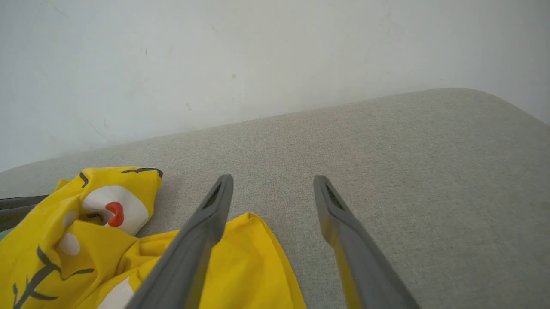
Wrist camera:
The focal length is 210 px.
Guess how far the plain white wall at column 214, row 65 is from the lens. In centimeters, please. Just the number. 42.3
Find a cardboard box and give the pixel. no cardboard box in this image
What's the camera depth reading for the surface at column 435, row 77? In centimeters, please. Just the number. 43.3
